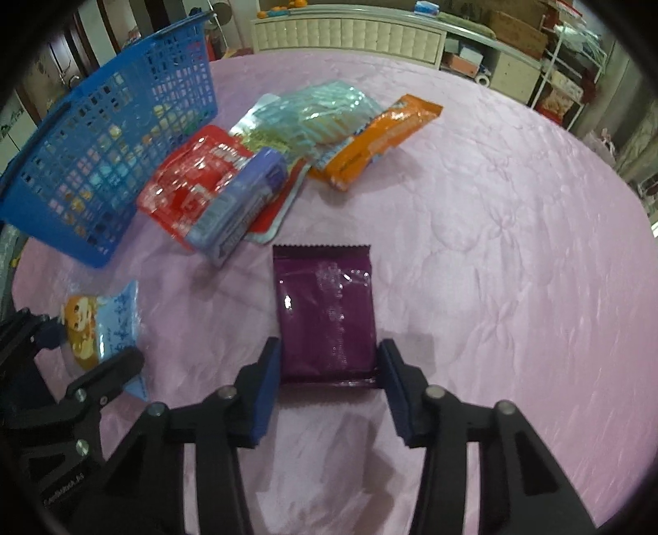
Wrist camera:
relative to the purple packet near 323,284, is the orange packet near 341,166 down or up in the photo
up
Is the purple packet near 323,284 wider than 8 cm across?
no
